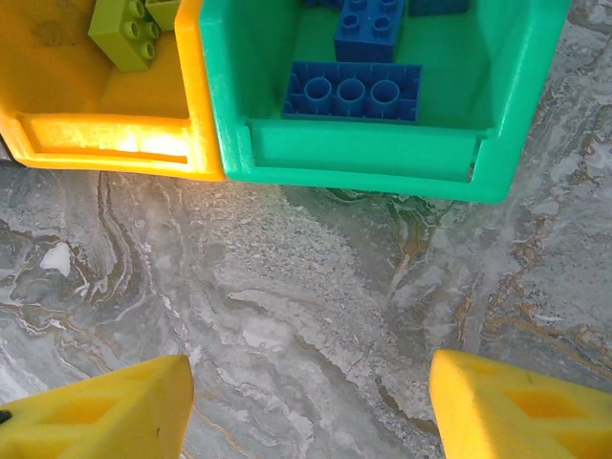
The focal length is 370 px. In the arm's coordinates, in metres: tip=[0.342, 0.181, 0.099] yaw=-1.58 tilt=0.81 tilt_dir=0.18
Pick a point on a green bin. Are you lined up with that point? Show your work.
Green bin: pixel (362, 154)
Where the gripper would land, going straight down: (346, 367)
Error right in the image: about 0.015 m
Error up in the image: about 0.082 m
Image right, in the arm's axes = (cos(yaw), sin(yaw)) = (cos(-1.58), sin(-1.58)) = (-0.009, -1.000)
Image up, in the arm's axes = (-sin(yaw), cos(yaw)) = (1.000, -0.009)
Move = error right * image right + error up * image up = 0.015 * (-0.009, -1.000) + 0.082 * (1.000, -0.009) = (0.082, -0.016) m
Target = tip + move = (0.342, 0.181) + (0.082, -0.016) = (0.424, 0.165) m
Length of the move = sqrt(0.082^2 + (-0.016)^2) = 0.084 m
Lined up (within 0.02 m)? 0.084 >= 0.02, so no
